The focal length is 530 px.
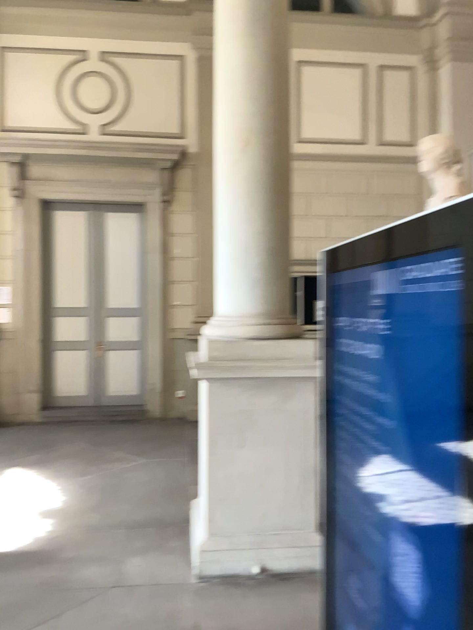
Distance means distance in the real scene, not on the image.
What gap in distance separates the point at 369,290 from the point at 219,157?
2.60 meters

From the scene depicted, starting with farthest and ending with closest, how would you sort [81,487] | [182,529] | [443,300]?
[81,487]
[182,529]
[443,300]

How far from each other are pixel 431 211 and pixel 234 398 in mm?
2626

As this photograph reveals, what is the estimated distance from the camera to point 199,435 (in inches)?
129

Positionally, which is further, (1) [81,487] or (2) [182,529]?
(1) [81,487]

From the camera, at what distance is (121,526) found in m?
3.93

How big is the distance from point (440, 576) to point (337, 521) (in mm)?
438

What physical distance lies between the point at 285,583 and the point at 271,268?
1947 mm

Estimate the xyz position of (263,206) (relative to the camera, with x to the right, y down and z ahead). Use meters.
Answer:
(0.18, -0.66, 3.44)

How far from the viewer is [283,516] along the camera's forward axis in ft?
10.9

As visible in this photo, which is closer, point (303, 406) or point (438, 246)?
point (438, 246)

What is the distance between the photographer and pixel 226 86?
341 cm

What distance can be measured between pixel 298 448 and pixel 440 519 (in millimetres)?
2640

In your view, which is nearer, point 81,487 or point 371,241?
point 371,241

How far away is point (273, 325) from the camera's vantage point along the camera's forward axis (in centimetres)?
343

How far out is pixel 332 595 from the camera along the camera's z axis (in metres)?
1.23

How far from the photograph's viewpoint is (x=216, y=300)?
3445mm

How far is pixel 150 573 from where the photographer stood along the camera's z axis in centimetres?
327

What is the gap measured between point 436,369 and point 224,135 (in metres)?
2.92

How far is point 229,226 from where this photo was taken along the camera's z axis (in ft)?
11.2

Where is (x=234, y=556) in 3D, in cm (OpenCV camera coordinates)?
(-1, 154, 325)

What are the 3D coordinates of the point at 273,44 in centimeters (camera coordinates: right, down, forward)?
(25, -176, 350)

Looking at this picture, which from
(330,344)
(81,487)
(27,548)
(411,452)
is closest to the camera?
(411,452)
